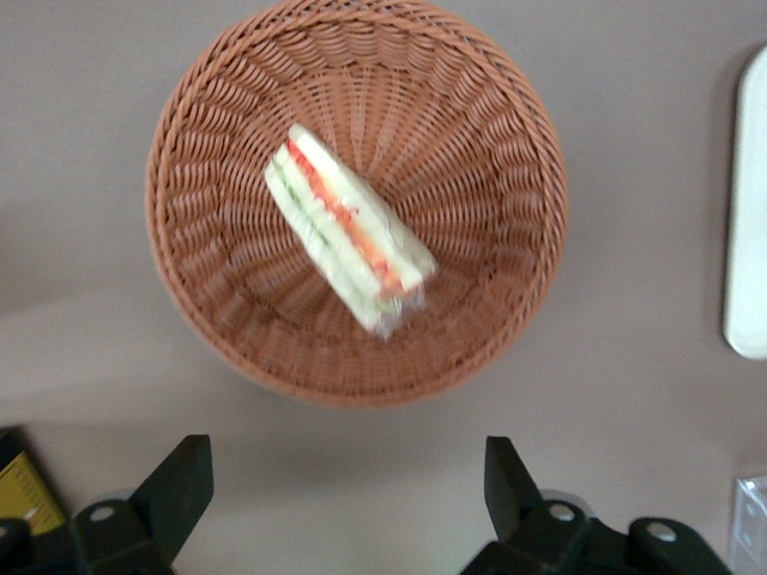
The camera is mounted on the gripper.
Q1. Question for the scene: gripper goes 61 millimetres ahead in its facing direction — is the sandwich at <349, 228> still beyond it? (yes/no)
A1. Yes

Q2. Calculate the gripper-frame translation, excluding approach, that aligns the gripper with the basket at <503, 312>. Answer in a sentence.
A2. Getting the TCP in line with the basket at <503, 312> takes 103 millimetres to the right and 6 millimetres up.

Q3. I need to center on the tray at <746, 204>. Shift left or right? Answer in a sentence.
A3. For alignment with the tray at <746, 204>, the direction of travel is right.

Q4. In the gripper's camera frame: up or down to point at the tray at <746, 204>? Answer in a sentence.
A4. In this camera frame, the fingers aim at the tray at <746, 204> once they move up.

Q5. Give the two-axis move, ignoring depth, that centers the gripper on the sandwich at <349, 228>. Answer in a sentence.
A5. You point straight at the sandwich at <349, 228> after moving 10 millimetres to the left and 71 millimetres up.

